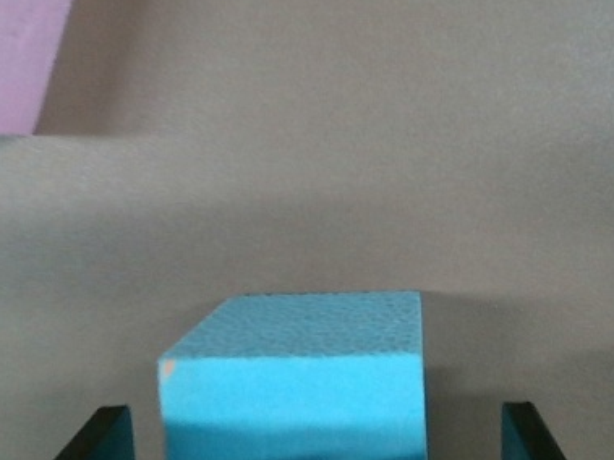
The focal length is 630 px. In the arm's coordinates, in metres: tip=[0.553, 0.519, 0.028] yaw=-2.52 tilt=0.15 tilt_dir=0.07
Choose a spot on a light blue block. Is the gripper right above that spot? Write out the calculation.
Light blue block: pixel (294, 425)
Going straight down, the gripper lands at: (319, 412)
Offset right in the image ≈ 0.002 m
Offset up in the image ≈ 0.013 m (measured parallel to the ground, though from here the point appears below the landing spot)
Image right, in the arm's axes = (cos(yaw), sin(yaw)) = (cos(-2.52), sin(-2.52)) = (-0.813, -0.582)
Image up, in the arm's axes = (-sin(yaw), cos(yaw)) = (0.582, -0.813)
Move = offset right * image right + offset up * image up = 0.002 * (-0.813, -0.582) + 0.013 * (0.582, -0.813) = (0.006, -0.012) m
Target = tip + move = (0.553, 0.519) + (0.006, -0.012) = (0.559, 0.507) m
Distance to move = sqrt(0.006^2 + (-0.012)^2) = 0.013 m
Lined up (within 0.02 m)? 0.013 < 0.02, so yes
